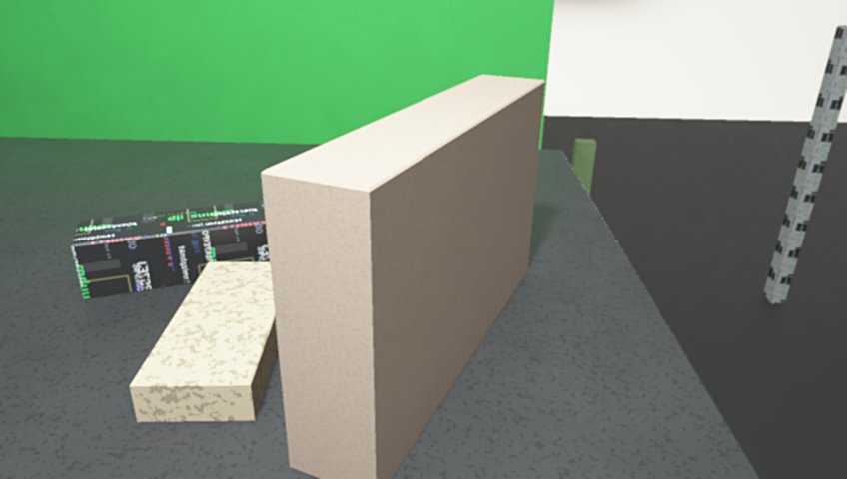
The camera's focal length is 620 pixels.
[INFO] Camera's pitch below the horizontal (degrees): 24
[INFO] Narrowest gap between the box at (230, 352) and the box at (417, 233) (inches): 1.2
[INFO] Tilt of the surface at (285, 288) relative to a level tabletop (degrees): 90
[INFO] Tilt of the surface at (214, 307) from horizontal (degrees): 0
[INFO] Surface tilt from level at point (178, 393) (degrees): 90
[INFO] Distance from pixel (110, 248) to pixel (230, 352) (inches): 5.0
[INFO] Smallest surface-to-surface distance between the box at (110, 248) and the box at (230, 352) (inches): 0.6
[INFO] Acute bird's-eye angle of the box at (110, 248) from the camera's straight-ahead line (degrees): 68
